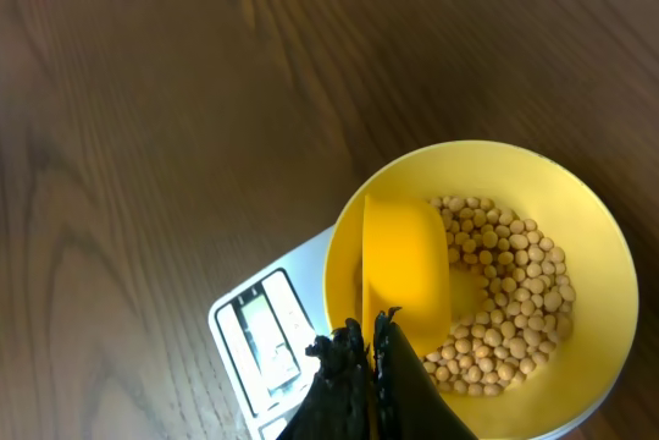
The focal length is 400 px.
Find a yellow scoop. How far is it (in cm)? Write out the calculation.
Location: (405, 246)
Edge pixels: (363, 274), (447, 275)
Span in pixels = √((447 - 363)² + (275 - 274)²) = 84 px
Real span ≈ 2.9 cm
Distance = focal length · real span / span in pixels = 400 · 2.9 / 84 = 13.8 cm
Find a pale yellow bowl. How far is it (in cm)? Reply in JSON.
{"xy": [492, 170], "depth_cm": 18.1}
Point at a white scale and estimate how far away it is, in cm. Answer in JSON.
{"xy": [267, 317], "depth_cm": 23.5}
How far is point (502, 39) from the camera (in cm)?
28.5
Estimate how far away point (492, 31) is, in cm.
28.9
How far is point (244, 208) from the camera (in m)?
0.284
